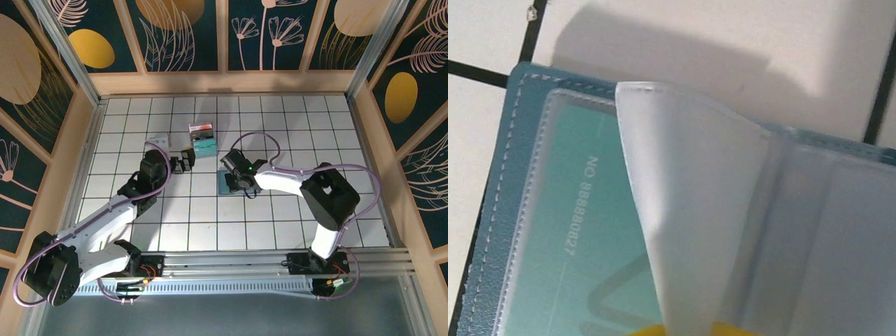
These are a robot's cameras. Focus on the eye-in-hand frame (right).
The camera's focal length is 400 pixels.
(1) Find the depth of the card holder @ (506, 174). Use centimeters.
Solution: 11.0 cm
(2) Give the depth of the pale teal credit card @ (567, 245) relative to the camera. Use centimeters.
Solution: 10.5 cm
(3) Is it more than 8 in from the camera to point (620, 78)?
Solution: no
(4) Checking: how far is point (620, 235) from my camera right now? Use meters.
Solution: 0.104 m
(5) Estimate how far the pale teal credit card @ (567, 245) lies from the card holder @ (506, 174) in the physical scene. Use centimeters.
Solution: 2.6 cm
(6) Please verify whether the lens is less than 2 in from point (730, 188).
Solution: no
